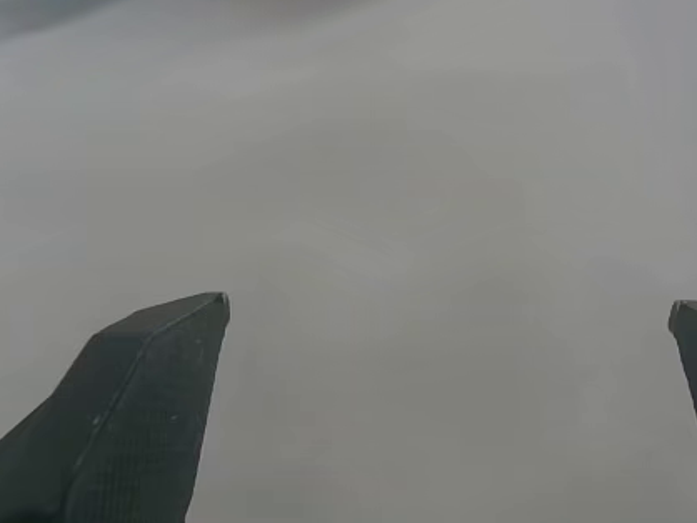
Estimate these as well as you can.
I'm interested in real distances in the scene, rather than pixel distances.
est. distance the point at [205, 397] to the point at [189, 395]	1.0 centimetres
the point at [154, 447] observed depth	7.4 centimetres
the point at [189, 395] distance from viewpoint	8.6 centimetres
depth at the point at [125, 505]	6.7 centimetres
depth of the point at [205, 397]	9.5 centimetres
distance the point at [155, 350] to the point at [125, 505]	1.6 centimetres
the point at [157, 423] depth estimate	7.5 centimetres
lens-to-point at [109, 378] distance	6.9 centimetres
